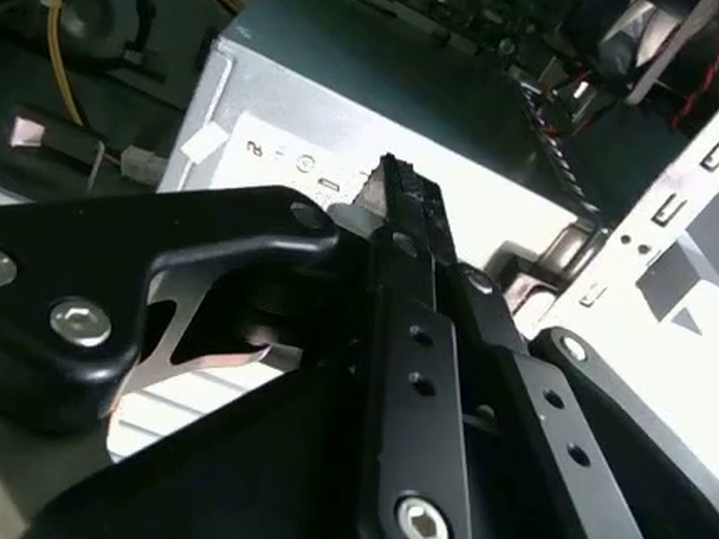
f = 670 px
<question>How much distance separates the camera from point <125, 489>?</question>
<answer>Roughly 6.4 centimeters.</answer>
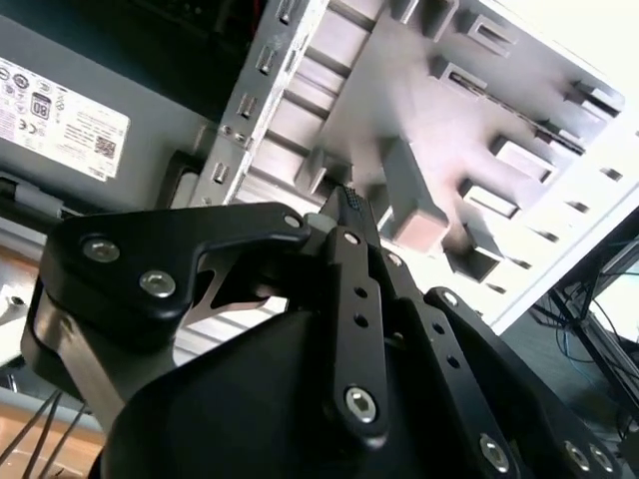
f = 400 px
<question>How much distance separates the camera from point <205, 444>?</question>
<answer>Roughly 5.6 centimeters.</answer>
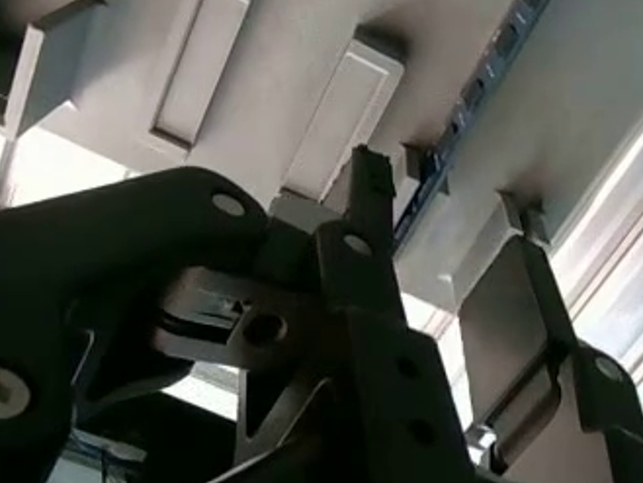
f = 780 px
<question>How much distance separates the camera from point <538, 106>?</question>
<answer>Roughly 23.8 centimeters.</answer>
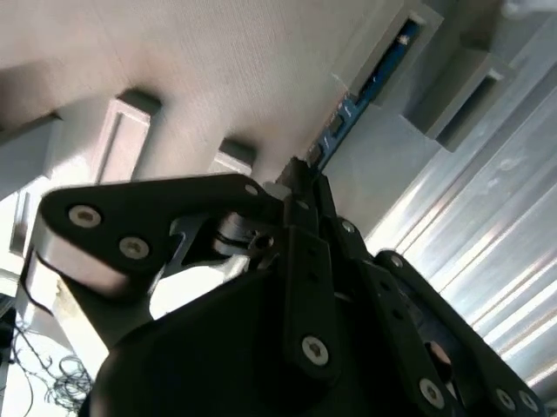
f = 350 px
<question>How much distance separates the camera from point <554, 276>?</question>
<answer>Roughly 20.4 centimeters.</answer>
